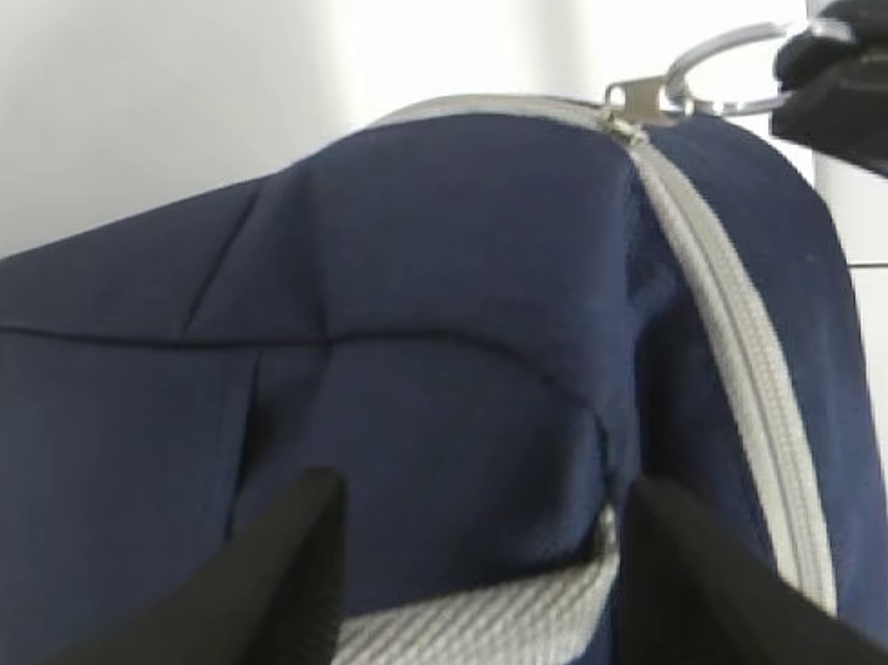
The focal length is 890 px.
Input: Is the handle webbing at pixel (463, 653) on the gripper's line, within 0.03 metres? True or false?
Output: true
